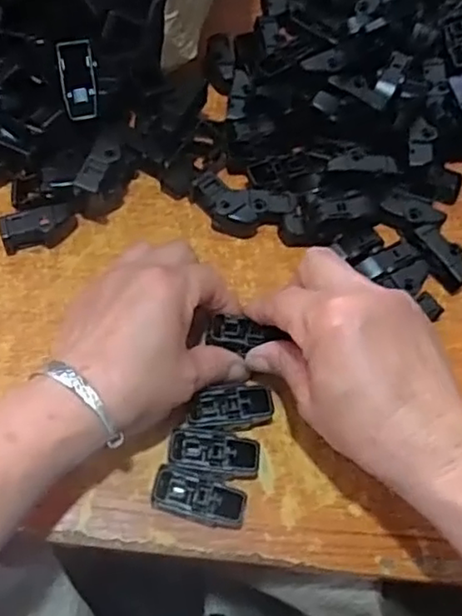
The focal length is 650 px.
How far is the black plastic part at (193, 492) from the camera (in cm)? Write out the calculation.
Endpoints: (153, 482), (245, 510)
True size ≈ 5.2 cm
Apparent size = √((245 - 153)² + (510 - 482)²) = 96 px
Distance = focal length · true size / apparent size = 650 · 5.2 / 96 = 35.2 cm
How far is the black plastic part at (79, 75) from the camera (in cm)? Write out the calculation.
Endpoints: (73, 40), (84, 120)
True size ≈ 5.4 cm
Apparent size = √((84 - 73)² + (120 - 40)²) = 81 px
Distance = focal length · true size / apparent size = 650 · 5.4 / 81 = 43.3 cm
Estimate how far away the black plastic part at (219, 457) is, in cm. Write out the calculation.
Endpoints: (168, 443), (259, 464)
True size ≈ 5.2 cm
Apparent size = √((259 - 168)² + (464 - 443)²) = 93 px
Distance = focal length · true size / apparent size = 650 · 5.2 / 93 = 36.3 cm
